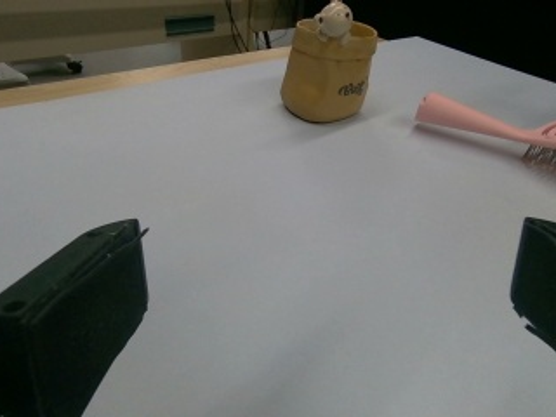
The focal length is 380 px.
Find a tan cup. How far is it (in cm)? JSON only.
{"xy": [327, 66], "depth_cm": 32.4}
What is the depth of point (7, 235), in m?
0.208
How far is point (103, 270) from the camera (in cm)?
7.0
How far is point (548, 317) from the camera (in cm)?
7.8
